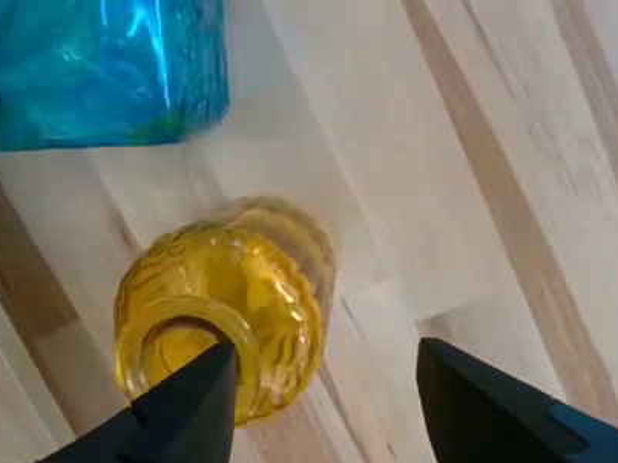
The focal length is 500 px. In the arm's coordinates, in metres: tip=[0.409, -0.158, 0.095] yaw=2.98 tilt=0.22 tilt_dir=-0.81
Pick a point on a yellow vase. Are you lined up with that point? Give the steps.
Yellow vase: pixel (239, 313)
Going straight down, the gripper lands at: (349, 268)
Error right in the image: about -0.024 m
Error up in the image: about 0.005 m, ignoring height (the point only appears below the landing spot because of the viewpoint)
Image right, in the arm's axes = (cos(yaw), sin(yaw)) = (cos(2.98), sin(2.98)) = (-0.987, 0.161)
Image up, in the arm's axes = (-sin(yaw), cos(yaw)) = (-0.161, -0.987)
Move = error right * image right + error up * image up = -0.024 * (-0.987, 0.161) + 0.005 * (-0.161, -0.987) = (0.023, -0.009) m
Target = tip + move = (0.409, -0.158) + (0.023, -0.009) = (0.432, -0.167) m
Distance to move = sqrt(0.023^2 + (-0.009)^2) = 0.025 m
Lined up (within 0.02 m)? 0.025 >= 0.02, so no
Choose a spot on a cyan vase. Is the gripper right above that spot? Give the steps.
Cyan vase: pixel (72, 69)
Going straight down, the gripper lands at: (349, 268)
Error right in the image: about -0.048 m
Error up in the image: about 0.059 m
Image right, in the arm's axes = (cos(yaw), sin(yaw)) = (cos(2.98), sin(2.98)) = (-0.987, 0.161)
Image up, in the arm's axes = (-sin(yaw), cos(yaw)) = (-0.161, -0.987)
Move = error right * image right + error up * image up = -0.048 * (-0.987, 0.161) + 0.059 * (-0.161, -0.987) = (0.038, -0.066) m
Target = tip + move = (0.409, -0.158) + (0.038, -0.066) = (0.447, -0.224) m
Distance to move = sqrt(0.038^2 + (-0.066)^2) = 0.076 m
Lined up (within 0.02 m)? 0.076 >= 0.02, so no
